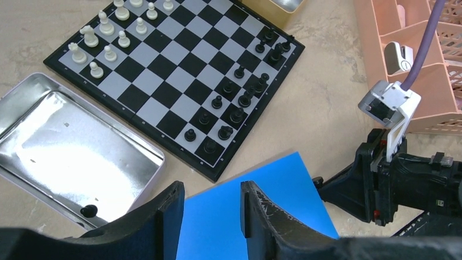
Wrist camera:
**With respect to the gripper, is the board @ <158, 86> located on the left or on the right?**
Left.

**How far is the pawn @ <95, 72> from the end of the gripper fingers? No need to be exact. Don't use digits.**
Two hundred eighty-five millimetres.

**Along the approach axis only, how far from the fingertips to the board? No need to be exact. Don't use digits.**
Two hundred nineteen millimetres.

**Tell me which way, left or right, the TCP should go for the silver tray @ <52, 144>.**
Left.

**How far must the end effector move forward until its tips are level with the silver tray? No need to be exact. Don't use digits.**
One hundred thirty-five millimetres.

